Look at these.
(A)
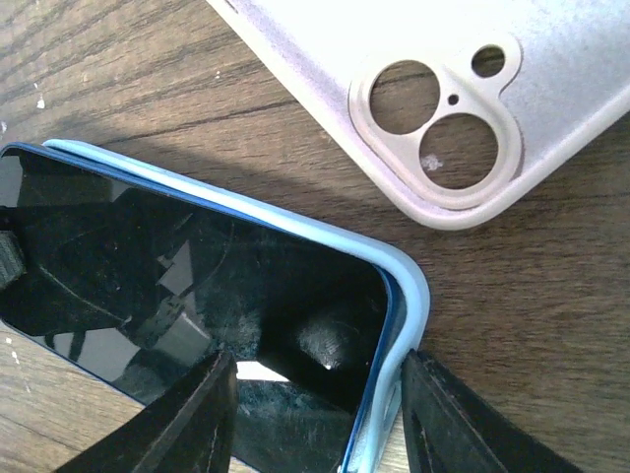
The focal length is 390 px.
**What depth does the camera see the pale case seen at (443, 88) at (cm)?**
About 8.3 centimetres.

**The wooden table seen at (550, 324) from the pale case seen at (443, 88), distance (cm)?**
About 5.6 centimetres.

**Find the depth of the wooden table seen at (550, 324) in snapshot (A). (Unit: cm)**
About 8.1 centimetres.

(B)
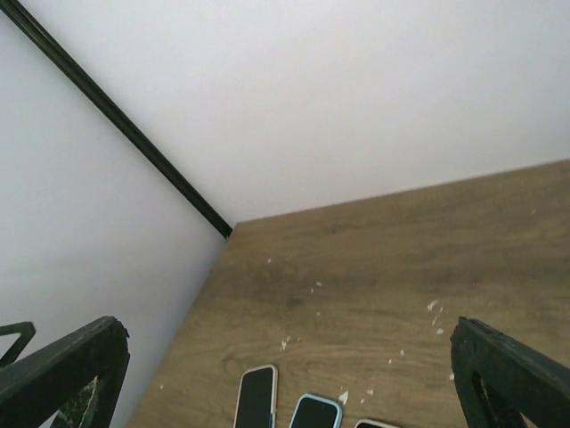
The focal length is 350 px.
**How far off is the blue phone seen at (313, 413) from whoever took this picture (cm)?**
About 52.0 centimetres.

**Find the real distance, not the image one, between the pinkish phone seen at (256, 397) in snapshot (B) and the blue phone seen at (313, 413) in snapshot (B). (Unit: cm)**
About 12.4 centimetres.

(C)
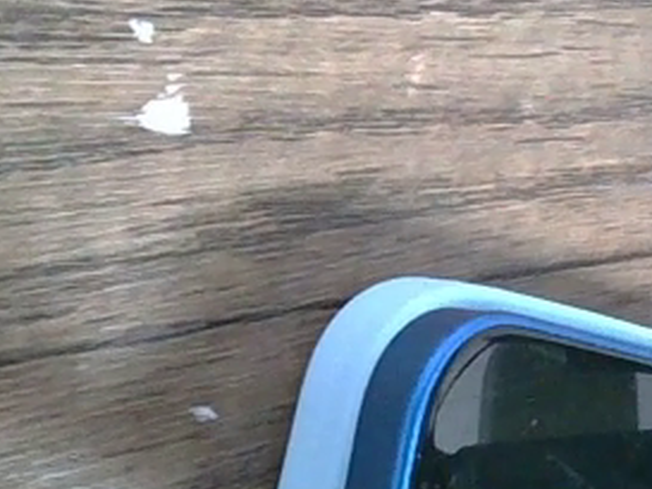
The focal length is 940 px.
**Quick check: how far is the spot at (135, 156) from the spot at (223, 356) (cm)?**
About 2.2 centimetres.

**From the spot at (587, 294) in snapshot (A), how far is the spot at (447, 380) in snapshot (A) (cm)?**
About 3.4 centimetres.

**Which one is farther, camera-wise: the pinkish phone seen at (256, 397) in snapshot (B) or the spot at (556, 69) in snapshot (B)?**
The pinkish phone seen at (256, 397) in snapshot (B).

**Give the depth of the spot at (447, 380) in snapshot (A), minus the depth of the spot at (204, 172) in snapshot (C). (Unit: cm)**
-2.2 centimetres.

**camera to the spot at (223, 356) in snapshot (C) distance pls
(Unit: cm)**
About 9.8 centimetres.

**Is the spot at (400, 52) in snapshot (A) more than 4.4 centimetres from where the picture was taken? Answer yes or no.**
Yes.

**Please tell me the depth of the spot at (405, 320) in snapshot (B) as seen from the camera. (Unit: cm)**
About 55.5 centimetres.

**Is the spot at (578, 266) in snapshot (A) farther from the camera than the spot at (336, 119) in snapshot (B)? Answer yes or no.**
No.

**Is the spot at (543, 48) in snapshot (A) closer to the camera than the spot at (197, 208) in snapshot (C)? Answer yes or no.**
Yes.

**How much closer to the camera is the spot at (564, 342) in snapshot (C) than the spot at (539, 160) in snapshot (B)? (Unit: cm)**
51.0 centimetres.

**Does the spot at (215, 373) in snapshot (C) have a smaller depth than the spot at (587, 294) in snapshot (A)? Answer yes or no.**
No.

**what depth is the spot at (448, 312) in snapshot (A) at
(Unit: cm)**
About 9.1 centimetres.

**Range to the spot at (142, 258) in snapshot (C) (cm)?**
About 9.2 centimetres.

